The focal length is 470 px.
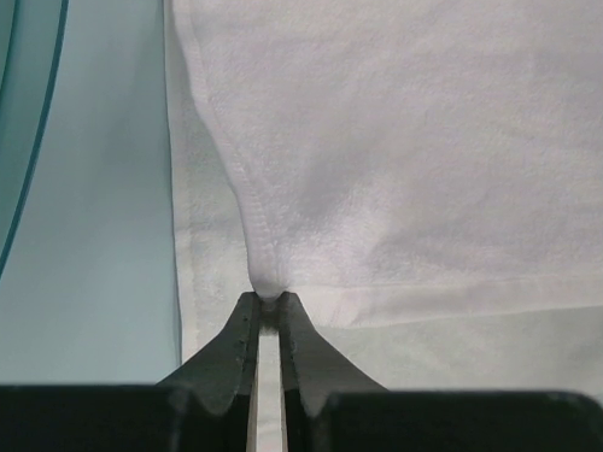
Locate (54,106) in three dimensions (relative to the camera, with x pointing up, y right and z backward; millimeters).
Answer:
(57, -118, -223)

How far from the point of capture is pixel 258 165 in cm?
23.0

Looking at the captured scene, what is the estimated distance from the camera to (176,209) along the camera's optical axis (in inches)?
9.67

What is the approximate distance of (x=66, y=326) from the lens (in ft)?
0.737

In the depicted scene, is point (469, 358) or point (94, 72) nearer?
point (94, 72)

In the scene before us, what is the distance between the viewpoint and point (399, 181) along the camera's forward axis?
256 mm

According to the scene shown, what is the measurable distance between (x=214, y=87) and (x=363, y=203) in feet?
0.310

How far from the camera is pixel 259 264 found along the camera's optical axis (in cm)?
16.8

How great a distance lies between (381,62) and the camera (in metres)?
0.257

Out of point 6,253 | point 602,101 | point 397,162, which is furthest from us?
point 602,101

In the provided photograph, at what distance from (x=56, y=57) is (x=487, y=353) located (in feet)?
1.040

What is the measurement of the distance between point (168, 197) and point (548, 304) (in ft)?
0.751

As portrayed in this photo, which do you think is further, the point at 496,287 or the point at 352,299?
the point at 496,287

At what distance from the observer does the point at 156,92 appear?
9.48 inches

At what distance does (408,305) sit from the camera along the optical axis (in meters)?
0.248

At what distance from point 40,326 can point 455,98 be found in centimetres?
24.9

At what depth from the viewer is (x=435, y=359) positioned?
1.022ft

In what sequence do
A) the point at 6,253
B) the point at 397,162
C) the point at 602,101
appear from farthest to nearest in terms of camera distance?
the point at 602,101, the point at 397,162, the point at 6,253

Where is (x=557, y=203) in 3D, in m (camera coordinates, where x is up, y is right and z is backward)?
(0.014, 0.155, -0.295)

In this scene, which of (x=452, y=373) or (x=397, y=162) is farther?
(x=452, y=373)

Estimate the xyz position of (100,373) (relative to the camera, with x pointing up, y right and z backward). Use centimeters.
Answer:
(-7.4, -10.1, -23.0)

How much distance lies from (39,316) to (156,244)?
6.6cm

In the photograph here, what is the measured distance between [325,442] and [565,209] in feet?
1.001
